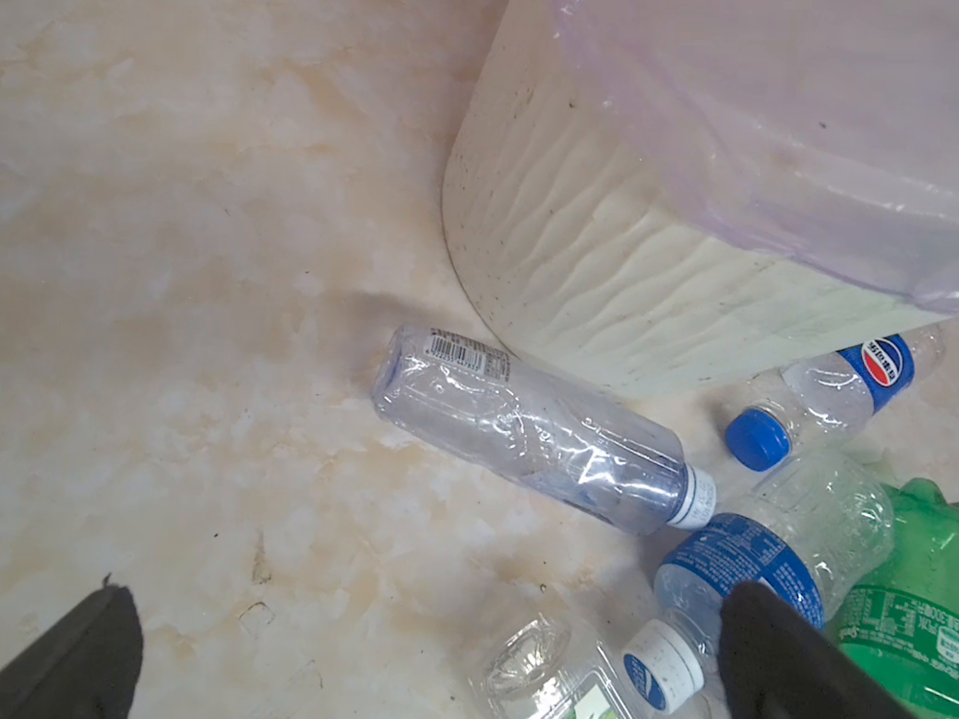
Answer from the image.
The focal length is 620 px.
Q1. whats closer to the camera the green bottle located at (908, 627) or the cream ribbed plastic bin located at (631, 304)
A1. The cream ribbed plastic bin is nearer.

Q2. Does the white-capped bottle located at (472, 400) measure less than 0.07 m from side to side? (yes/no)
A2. yes

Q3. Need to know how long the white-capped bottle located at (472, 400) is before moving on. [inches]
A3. About 7.2 in, I think.

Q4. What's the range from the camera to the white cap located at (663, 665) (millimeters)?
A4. Maybe 281 mm.

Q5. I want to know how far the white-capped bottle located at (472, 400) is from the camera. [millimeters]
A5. Maybe 296 mm.

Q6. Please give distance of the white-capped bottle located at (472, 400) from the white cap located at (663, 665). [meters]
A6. Somewhere around 0.140 m.

